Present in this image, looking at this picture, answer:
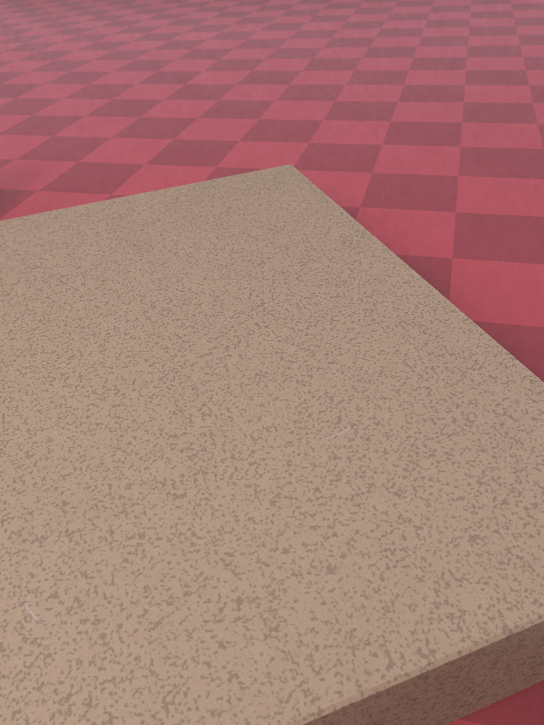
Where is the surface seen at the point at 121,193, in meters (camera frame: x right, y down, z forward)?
(-0.094, -0.105, 0.377)

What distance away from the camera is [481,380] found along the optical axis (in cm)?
16.9

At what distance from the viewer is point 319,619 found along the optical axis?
11.7 centimetres

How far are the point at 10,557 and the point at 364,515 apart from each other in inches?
3.09

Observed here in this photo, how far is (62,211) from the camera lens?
280 mm

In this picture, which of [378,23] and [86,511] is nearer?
[86,511]

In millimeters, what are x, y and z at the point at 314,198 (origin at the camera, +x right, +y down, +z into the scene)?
(19, -74, 273)

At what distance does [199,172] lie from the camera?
39.8cm

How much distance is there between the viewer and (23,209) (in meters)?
0.367

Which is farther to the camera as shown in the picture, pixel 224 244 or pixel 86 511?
pixel 224 244

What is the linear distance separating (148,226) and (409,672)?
206mm

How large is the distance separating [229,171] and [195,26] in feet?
1.829

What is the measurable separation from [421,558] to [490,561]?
0.045ft

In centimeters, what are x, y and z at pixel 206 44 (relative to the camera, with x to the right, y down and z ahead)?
(-7.9, -38.1, 72.8)

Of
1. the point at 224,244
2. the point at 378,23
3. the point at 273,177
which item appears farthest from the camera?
the point at 378,23

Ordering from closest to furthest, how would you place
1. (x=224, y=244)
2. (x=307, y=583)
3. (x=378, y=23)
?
1. (x=307, y=583)
2. (x=224, y=244)
3. (x=378, y=23)

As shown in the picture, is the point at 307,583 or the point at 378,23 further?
the point at 378,23

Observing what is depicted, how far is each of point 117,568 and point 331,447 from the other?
0.058m

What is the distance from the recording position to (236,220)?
0.260 metres

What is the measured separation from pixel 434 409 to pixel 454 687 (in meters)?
0.067

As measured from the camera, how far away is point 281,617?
11.8 cm

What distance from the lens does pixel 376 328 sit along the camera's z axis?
0.192m

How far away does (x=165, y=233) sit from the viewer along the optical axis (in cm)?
25.4
